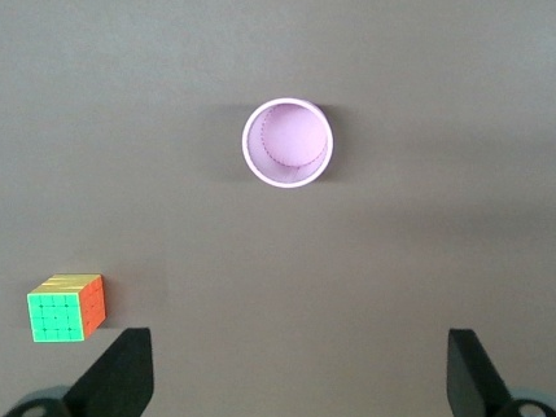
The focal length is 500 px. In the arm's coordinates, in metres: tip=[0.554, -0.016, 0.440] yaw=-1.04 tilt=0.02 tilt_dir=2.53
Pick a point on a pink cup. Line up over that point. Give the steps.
Pink cup: pixel (285, 139)
Where the gripper would land: (331, 186)
Gap right in the image: about -0.053 m
Gap up in the image: about 0.059 m
Image right, in the arm's axes = (cos(yaw), sin(yaw)) = (cos(-1.04), sin(-1.04)) = (0.506, -0.862)
Image up, in the arm's axes = (-sin(yaw), cos(yaw)) = (0.862, 0.506)
Move = gap right * image right + gap up * image up = -0.053 * (0.506, -0.862) + 0.059 * (0.862, 0.506) = (0.024, 0.076) m
Goal = tip + move = (0.554, -0.016) + (0.024, 0.076) = (0.578, 0.060) m
Distance to move = sqrt(0.024^2 + 0.076^2) = 0.080 m
Lined up before moving (within 0.02 m)? 0.080 >= 0.02, so no
